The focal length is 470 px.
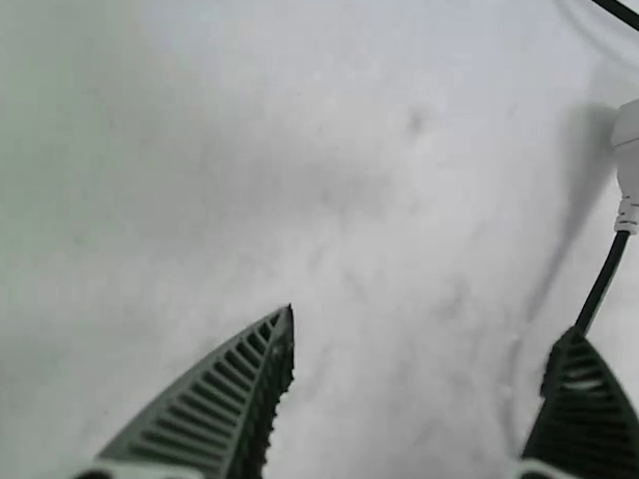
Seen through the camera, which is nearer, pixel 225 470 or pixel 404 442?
pixel 225 470

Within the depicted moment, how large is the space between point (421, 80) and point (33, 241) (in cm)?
15.7

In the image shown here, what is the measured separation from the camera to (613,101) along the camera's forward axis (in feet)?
0.670

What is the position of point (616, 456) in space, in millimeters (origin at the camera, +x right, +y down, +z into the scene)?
(50, 36, 78)

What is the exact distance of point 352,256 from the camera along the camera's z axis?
17.9 centimetres

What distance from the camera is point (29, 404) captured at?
15.7 centimetres

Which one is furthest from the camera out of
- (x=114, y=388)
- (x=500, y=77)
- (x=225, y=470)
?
(x=500, y=77)

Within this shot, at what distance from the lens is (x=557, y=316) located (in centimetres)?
19.0

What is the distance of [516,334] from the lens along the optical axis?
0.186 m

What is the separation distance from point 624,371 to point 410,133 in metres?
0.131

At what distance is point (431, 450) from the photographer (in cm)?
17.6

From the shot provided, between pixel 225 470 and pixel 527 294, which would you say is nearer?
pixel 225 470

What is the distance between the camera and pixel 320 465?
0.169 meters

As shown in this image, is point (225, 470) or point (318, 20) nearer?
point (225, 470)

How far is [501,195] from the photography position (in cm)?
19.1

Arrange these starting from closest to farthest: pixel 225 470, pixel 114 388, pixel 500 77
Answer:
pixel 225 470 → pixel 114 388 → pixel 500 77

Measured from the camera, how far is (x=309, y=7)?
0.187 metres

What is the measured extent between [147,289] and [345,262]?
7.2 centimetres

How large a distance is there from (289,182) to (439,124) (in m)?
0.066

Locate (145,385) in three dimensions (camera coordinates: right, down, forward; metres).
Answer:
(-0.060, 0.050, 0.163)

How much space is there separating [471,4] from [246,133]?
11.1 centimetres

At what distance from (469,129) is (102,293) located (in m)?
0.154

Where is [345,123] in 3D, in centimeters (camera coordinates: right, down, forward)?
(1.0, -4.6, 18.4)
